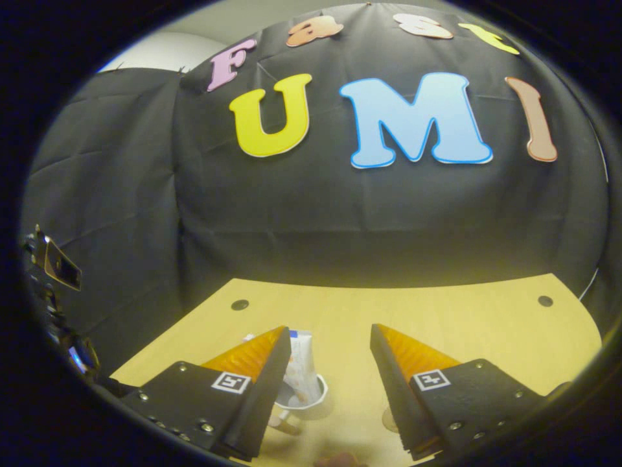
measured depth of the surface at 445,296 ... 44.2 centimetres
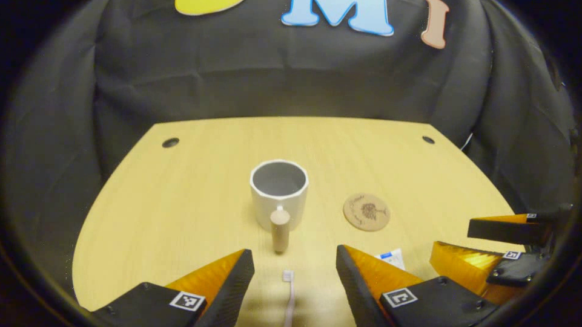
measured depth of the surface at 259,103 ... 63.7 centimetres
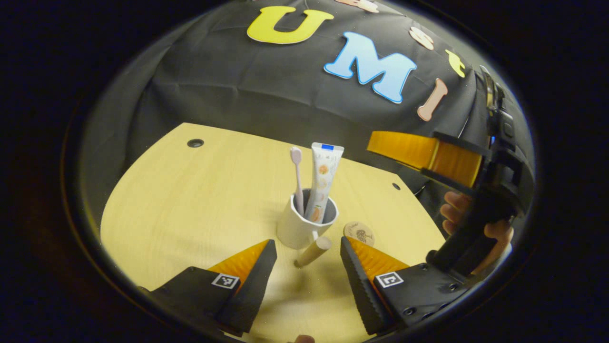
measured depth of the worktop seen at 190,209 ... 25.1 centimetres
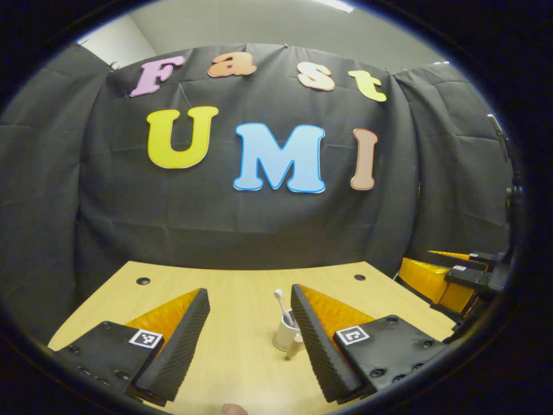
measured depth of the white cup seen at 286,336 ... 31.0 centimetres
